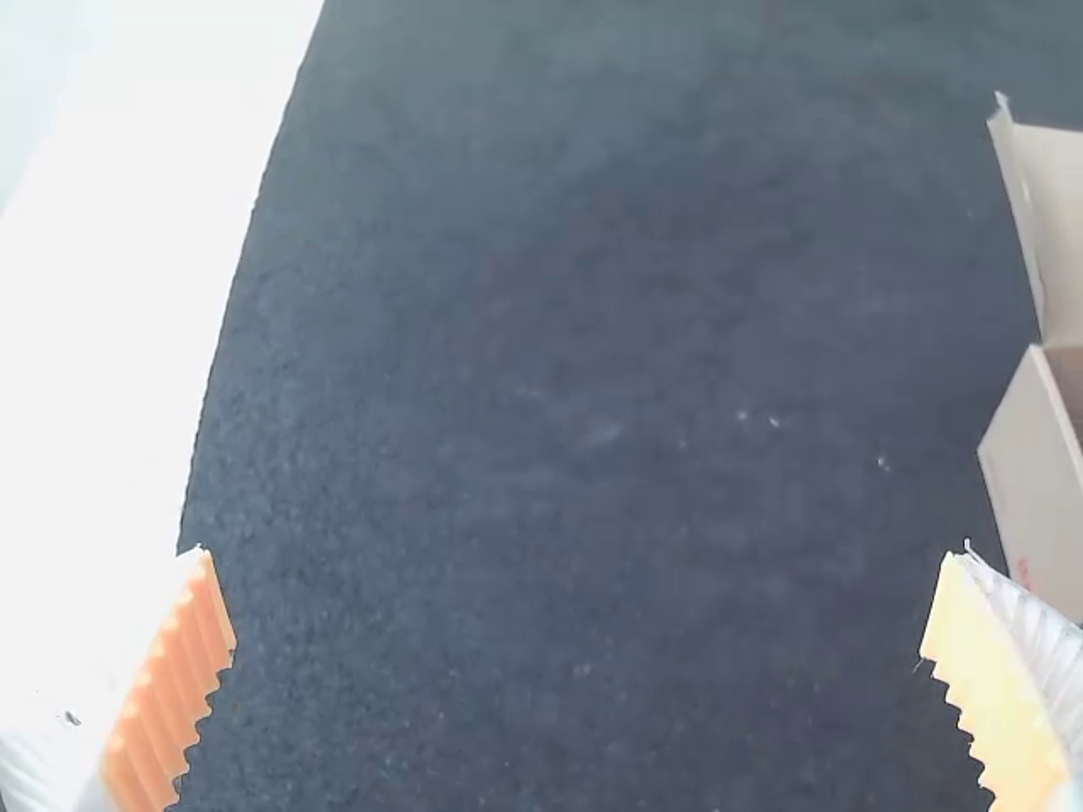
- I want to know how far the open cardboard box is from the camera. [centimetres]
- Somewhere near 38.9 centimeters.
